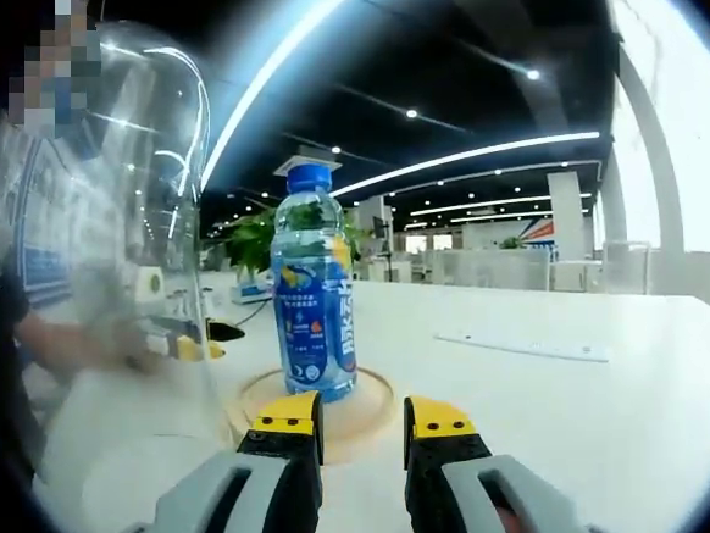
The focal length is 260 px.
Question: At what distance from the camera does the flat white strip at (x=531, y=346) appear?
Answer: Approximately 30 centimetres

Question: Which one's nearer, the blue Mizone bottle at (x=314, y=294) or the surface at (x=336, y=129)?
Answer: The blue Mizone bottle at (x=314, y=294)

Question: which one closer to camera, the surface at (x=528, y=225) or the surface at (x=227, y=392)?
Answer: The surface at (x=227, y=392)

Question: How far from the camera would you say the surface at (x=306, y=415) is?
Answer: Approximately 8 centimetres

